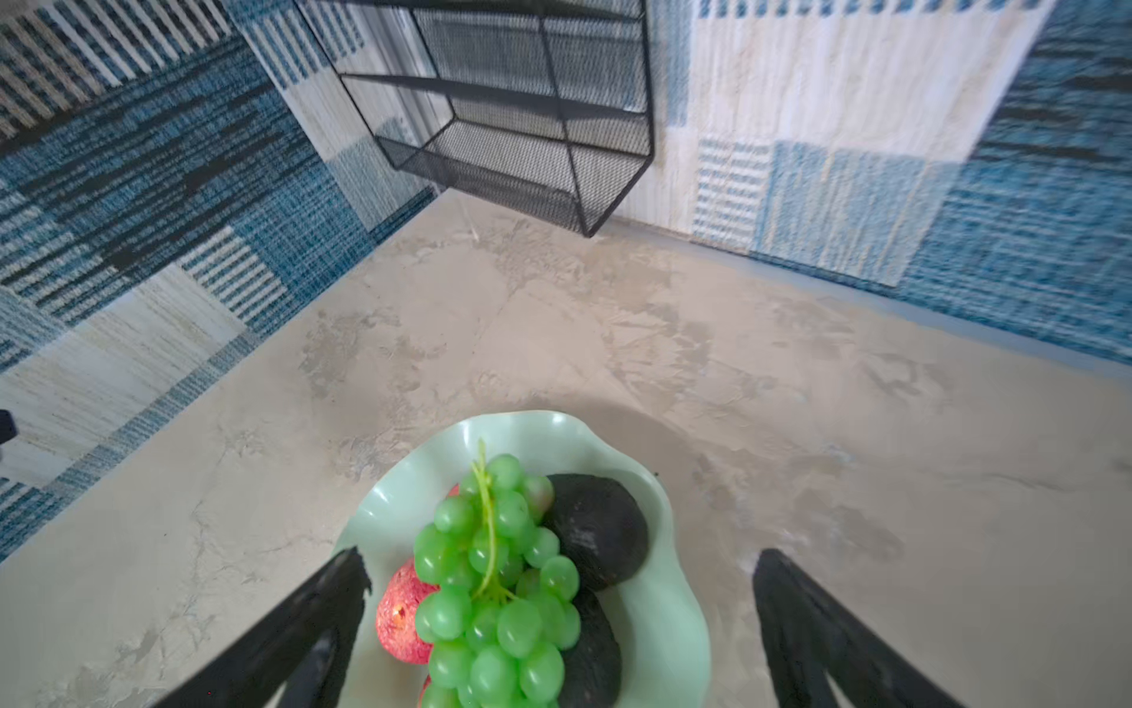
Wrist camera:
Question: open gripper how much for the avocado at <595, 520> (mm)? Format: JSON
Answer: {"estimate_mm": 48}

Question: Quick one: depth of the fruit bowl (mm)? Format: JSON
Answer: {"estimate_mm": 219}

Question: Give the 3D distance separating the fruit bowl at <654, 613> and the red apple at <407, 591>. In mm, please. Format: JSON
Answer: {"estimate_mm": 145}

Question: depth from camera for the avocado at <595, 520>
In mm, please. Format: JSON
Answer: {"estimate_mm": 219}

